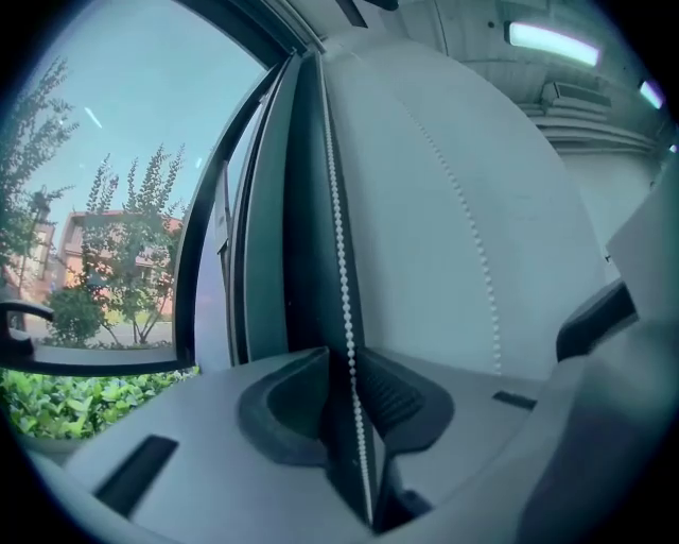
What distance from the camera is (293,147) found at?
140mm

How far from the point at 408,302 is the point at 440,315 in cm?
2.7

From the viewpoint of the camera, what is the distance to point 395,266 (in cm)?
12.4

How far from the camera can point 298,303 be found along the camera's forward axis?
0.389 ft

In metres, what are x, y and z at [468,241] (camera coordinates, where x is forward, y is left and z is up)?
(0.108, -0.103, 0.023)

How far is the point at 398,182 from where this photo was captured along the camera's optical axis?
129mm

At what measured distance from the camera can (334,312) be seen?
112 millimetres

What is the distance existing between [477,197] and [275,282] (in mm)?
181

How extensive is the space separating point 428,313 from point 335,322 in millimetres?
72

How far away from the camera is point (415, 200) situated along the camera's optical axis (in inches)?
4.86

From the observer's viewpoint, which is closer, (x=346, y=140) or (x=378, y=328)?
(x=378, y=328)

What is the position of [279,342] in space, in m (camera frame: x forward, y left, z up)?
(0.103, 0.043, -0.051)

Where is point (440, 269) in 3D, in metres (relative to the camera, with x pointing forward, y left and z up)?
(0.114, -0.079, 0.001)

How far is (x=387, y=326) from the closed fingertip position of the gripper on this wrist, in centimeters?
3.2

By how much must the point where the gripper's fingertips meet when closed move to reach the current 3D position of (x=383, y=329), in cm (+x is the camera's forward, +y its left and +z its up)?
(1.0, -2.6, 0.6)

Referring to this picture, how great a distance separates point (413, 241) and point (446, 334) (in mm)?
78

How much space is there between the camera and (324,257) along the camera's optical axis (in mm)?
119

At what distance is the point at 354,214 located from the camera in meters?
0.138

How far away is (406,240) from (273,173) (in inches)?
4.99

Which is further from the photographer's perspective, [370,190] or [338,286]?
[370,190]

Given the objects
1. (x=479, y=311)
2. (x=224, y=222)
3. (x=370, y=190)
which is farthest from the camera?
(x=224, y=222)

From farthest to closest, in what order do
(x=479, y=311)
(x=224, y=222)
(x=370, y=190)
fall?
(x=224, y=222)
(x=370, y=190)
(x=479, y=311)

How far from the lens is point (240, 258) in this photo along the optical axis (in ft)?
0.328

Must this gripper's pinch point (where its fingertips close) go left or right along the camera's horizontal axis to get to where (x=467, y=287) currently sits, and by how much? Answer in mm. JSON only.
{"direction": "right", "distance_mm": 92}

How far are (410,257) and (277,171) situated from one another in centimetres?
13.5
